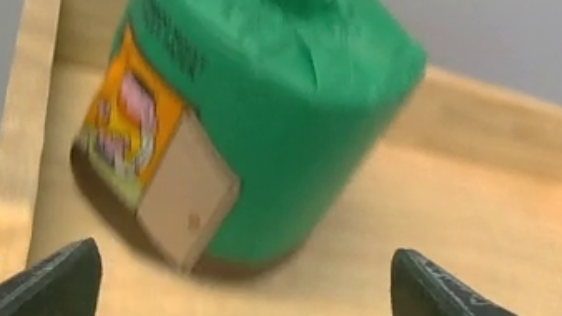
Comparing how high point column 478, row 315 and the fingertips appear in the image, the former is lower.
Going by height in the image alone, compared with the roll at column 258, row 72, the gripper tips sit lower.
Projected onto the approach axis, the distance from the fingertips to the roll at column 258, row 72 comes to 77 millimeters.
